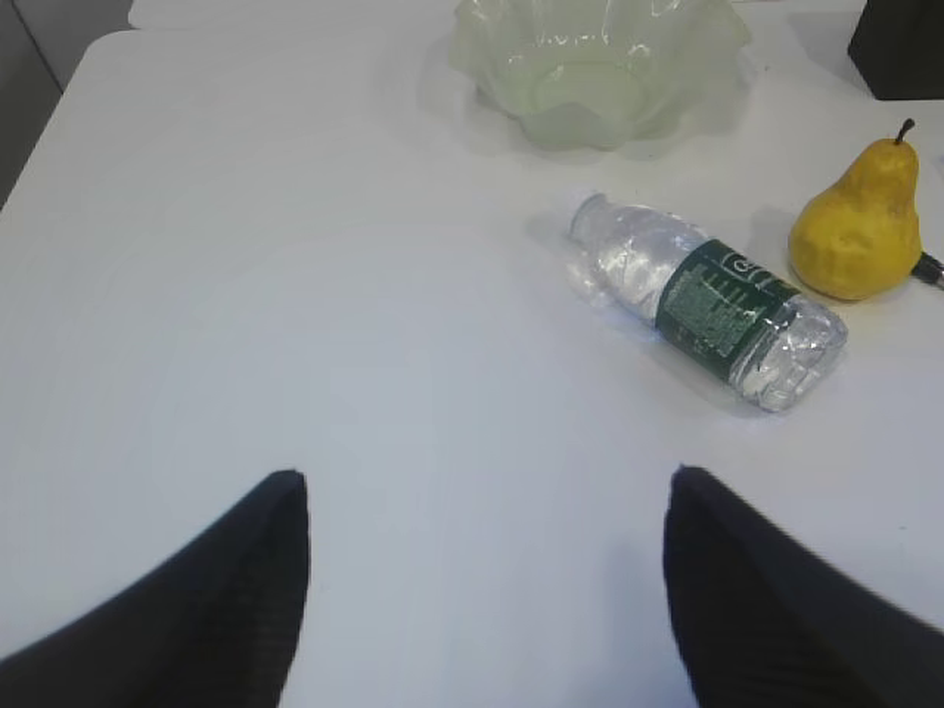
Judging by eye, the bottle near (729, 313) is 366 mm from the camera.
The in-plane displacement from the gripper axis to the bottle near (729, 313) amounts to 125 mm right and 51 mm down.
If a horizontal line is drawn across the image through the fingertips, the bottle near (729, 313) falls above it.
